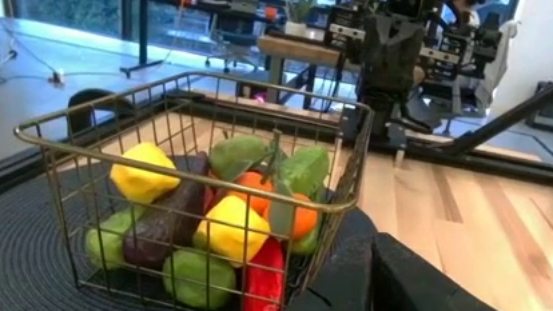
Moving the eggplant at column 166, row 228 horizontally to reach the red pepper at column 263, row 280: right or left?
(1) right
(2) left
Answer: (1)
If the produce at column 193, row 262 were slid to the basket at column 183, row 112, which way would it move in the image, down or up?
(1) up
(2) down
Answer: (1)
Which way does the produce need to move relative to the camera to reach the basket at column 183, row 112, farther or closer?
(1) farther
(2) closer
Answer: (1)
